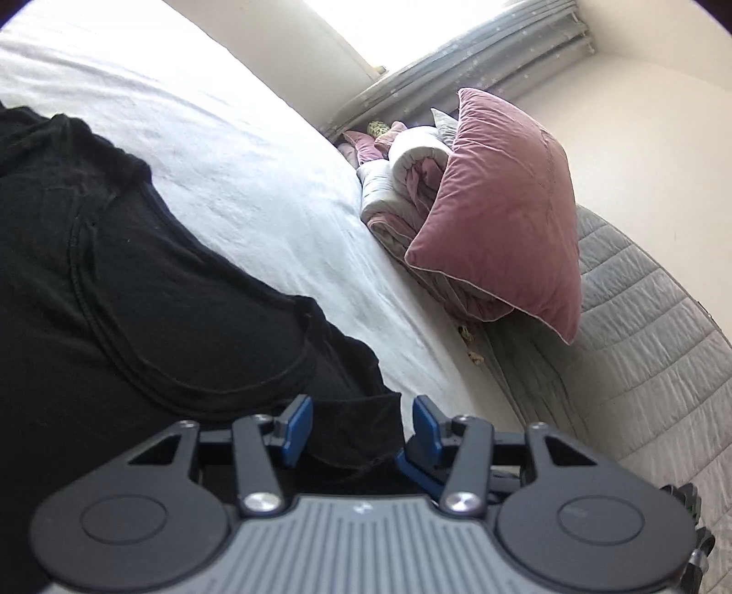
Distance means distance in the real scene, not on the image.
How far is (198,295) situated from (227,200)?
14.2 centimetres

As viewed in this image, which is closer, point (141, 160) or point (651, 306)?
point (141, 160)

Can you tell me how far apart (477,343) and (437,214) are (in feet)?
1.229

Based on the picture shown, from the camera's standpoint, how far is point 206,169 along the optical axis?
28.3cm

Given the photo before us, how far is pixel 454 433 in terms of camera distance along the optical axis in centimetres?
10.3

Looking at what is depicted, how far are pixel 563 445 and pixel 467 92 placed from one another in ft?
3.376

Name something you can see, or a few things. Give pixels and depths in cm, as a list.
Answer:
- black garment (151,292): 15.4 cm
- pink pillow (503,205): 59.6 cm
- white bed sheet (283,192): 41.7 cm
- quilted grey cover (640,320): 70.9 cm
- grey curtain (481,55): 160.3 cm

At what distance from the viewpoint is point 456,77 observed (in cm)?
171.9

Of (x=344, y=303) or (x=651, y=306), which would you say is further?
(x=651, y=306)

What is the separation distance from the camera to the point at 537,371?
30.83 inches

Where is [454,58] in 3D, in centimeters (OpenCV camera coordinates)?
(57.7, -165.0, 160.7)

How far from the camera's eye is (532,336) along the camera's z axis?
84.8cm

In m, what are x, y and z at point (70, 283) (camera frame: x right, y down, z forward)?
(-0.130, -0.017, 0.111)

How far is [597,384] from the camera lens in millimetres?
663

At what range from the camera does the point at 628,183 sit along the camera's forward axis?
1035mm

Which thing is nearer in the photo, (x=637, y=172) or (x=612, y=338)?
(x=612, y=338)

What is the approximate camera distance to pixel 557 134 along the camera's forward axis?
147.1 cm

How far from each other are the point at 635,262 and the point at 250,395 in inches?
45.04
